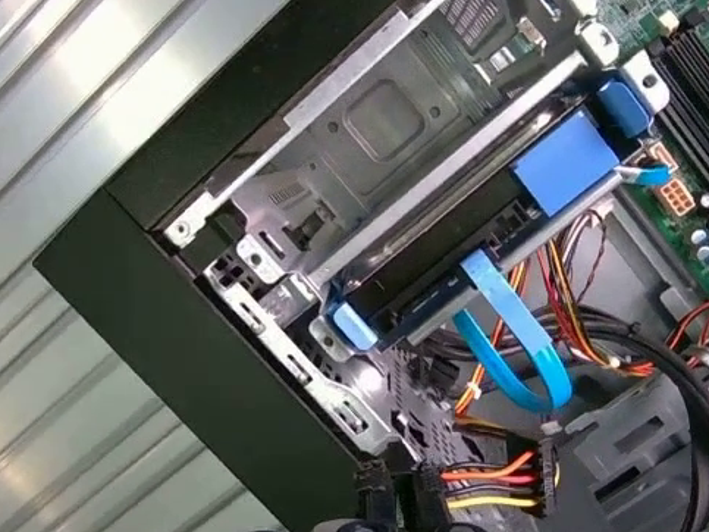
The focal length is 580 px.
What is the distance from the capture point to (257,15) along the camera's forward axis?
32.4 centimetres

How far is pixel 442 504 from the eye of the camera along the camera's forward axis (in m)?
0.128

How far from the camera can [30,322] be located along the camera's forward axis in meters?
0.371

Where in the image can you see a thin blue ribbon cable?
(524, 322)

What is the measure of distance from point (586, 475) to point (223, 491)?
0.231 metres

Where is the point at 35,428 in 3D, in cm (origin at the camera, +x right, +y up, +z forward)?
(-21.6, -11.0, 38.6)

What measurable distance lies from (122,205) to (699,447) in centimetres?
25.3

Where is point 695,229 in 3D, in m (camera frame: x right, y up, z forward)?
(0.186, 0.020, 0.317)

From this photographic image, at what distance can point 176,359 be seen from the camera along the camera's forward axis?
0.182m

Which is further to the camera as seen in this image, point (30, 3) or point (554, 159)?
point (30, 3)

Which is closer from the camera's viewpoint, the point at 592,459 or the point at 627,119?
the point at 627,119

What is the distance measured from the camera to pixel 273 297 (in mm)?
195

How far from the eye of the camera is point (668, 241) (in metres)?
0.326

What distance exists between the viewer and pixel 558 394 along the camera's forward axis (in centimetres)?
18.3

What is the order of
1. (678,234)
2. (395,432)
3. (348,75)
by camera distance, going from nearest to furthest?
(348,75) < (395,432) < (678,234)

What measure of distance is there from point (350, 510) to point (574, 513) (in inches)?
6.65

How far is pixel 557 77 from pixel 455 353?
14.7cm

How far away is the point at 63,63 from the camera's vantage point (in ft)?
1.101
